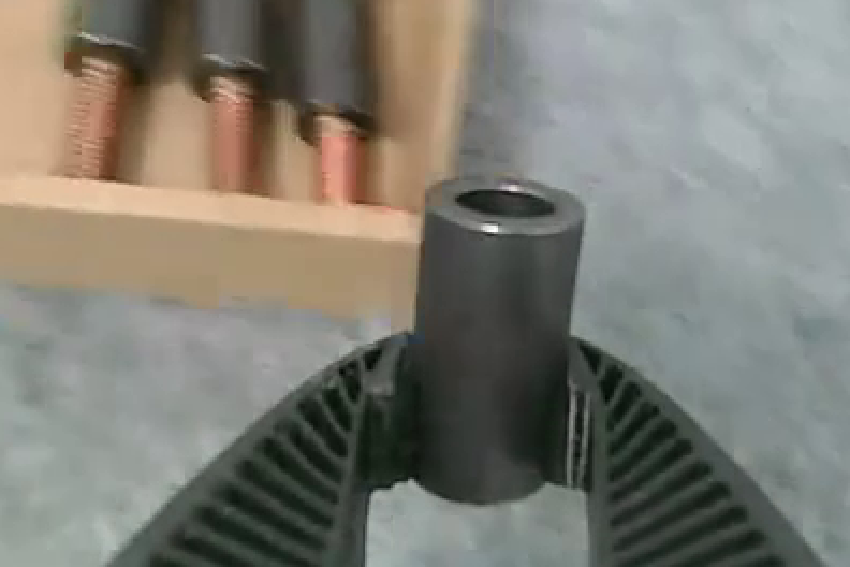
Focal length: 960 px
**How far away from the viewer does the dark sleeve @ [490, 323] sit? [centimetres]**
I'd say 11.1 centimetres.

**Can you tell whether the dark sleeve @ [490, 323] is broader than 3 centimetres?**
nope

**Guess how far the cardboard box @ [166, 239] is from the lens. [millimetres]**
167 millimetres.

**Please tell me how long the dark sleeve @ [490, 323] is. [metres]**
About 0.040 metres, I think.

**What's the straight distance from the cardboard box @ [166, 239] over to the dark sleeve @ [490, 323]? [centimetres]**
They're about 8.1 centimetres apart.

